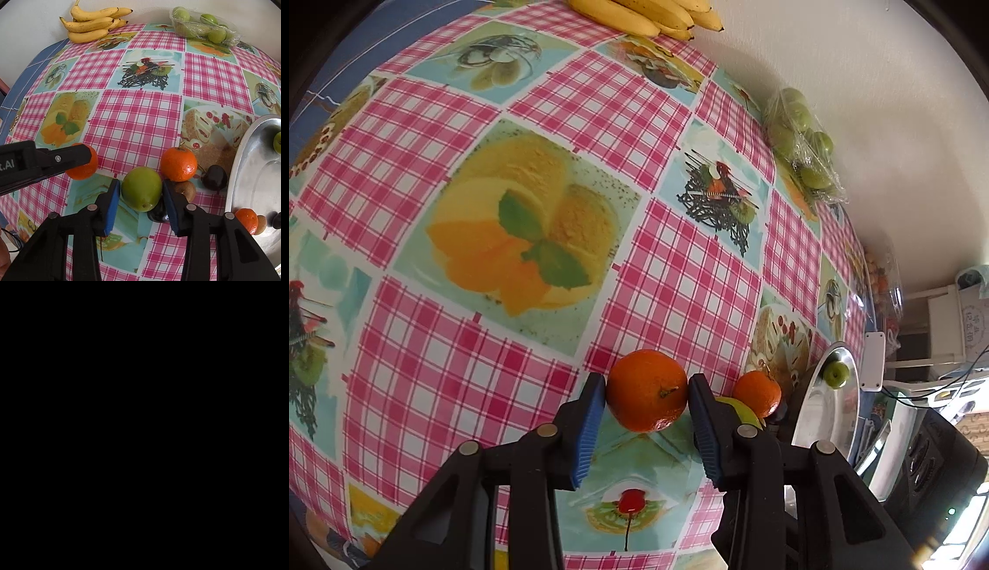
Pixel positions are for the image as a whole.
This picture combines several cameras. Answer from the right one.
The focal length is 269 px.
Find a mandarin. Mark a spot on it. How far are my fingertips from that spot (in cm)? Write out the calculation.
Where the fingertips would meet: pixel (643, 379), depth ≈ 13.1 cm
Mandarin: pixel (647, 390), depth ≈ 11.2 cm
Ahead = object depth - fingertip depth = 11.2 - 13.1 = -1.9 cm
Right of the fingertips ≈ 0.2 cm
Down from the fingertips ≈ 0.0 cm
Straight-line distance = sqrt(ahead^2 + right^2 + down^2) = sqrt((-1.9)^2 + 0.2^2 + 0.0^2) = 1.9 cm
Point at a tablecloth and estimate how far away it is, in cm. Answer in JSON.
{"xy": [682, 286], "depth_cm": 18.2}
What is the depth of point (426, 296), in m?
0.103
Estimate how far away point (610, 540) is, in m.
0.131
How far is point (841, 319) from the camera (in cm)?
33.4
